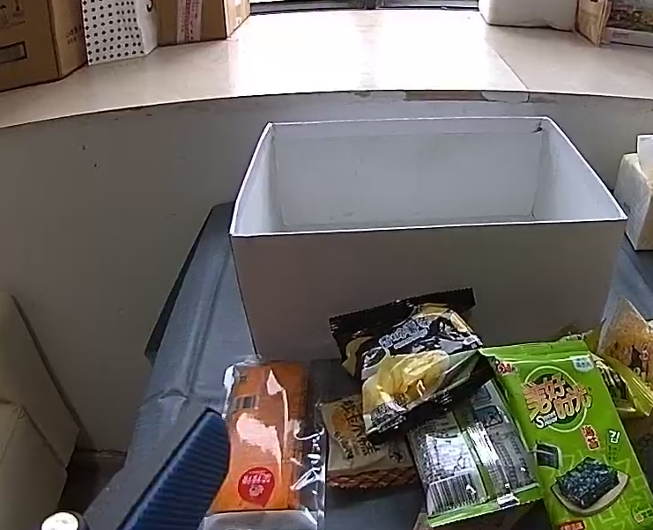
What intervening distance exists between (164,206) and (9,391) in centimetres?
43.2

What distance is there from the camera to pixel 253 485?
32.5cm

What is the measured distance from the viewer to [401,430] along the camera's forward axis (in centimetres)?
31.3

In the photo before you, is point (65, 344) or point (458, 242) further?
point (65, 344)

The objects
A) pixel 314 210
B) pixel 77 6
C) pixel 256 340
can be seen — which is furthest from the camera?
pixel 77 6

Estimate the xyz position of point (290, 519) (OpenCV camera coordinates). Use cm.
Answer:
(-2.8, 15.2, 30.3)

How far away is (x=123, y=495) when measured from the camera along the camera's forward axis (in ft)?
0.28

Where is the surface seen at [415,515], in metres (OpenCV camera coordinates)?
(0.049, 0.158, 0.312)

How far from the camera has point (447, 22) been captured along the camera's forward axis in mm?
876

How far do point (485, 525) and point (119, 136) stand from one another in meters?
0.57

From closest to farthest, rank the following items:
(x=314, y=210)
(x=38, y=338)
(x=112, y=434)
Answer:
(x=314, y=210) < (x=38, y=338) < (x=112, y=434)

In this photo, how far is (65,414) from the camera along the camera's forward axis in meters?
0.91

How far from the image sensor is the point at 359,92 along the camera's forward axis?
0.57m

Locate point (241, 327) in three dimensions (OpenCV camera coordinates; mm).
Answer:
(-76, 54, 472)

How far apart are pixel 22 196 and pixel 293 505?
1.938 feet

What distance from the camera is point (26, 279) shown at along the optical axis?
2.464 feet

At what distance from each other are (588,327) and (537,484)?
0.19 meters

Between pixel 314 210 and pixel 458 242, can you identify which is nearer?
pixel 458 242

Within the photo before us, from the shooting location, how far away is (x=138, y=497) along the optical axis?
0.09 metres

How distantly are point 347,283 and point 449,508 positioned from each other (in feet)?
0.57

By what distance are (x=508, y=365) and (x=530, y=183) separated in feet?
1.04

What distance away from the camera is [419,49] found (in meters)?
0.71

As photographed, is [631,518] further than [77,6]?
No
